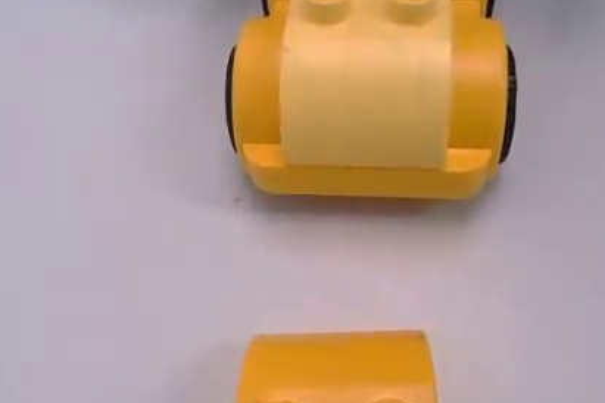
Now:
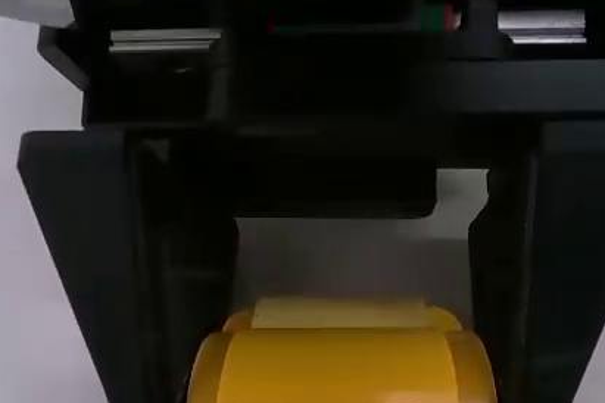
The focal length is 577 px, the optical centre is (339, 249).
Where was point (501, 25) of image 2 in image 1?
out of view
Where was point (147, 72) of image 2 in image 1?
out of view
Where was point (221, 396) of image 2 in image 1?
moved
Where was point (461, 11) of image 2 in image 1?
out of view
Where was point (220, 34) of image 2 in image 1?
out of view
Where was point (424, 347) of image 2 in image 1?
moved
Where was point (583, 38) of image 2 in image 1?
out of view
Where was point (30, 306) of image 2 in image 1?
out of view
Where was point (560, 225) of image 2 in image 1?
out of view
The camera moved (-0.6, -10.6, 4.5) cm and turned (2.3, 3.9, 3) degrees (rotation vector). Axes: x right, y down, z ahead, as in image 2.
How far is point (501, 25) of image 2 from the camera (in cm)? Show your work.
In image 1: out of view, so can't triangulate
Depth by eye ≈ 8.7 cm
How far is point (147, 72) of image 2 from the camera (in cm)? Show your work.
In image 1: out of view, so can't triangulate
Depth by eye ≈ 9.2 cm
